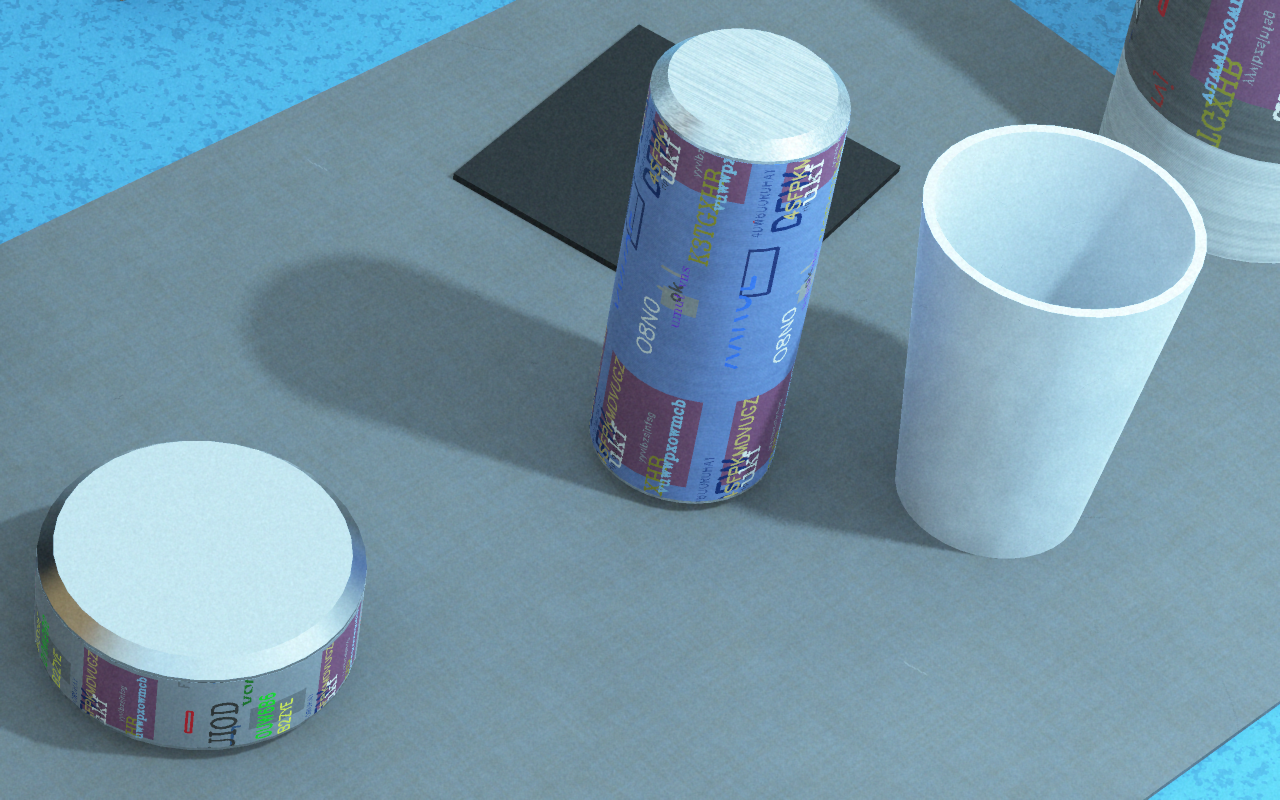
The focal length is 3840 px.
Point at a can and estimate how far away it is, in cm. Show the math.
Location: (198, 594)
Opposite edges: (36, 575), (360, 615)
Apparent span = sqrt((360 - 36)^2 + (615 - 575)^2) = 326 px
True span ≈ 8.3 cm
Distance from the camera = focal length * true span / apparent span = 3840 * 8.3 / 326 = 97.8 cm
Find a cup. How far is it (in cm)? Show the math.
Location: (1018, 363)
Opposite edges: (917, 523), (1105, 138)
Apparent span = sqrt((1105 - 917)^2 + (523 - 138)^2) = 428 px
True span ≈ 12.0 cm
Distance from the camera = focal length * true span / apparent span = 3840 * 12.0 / 428 = 107.7 cm
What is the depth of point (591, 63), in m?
1.206
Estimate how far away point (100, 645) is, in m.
0.966
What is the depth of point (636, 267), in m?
1.026
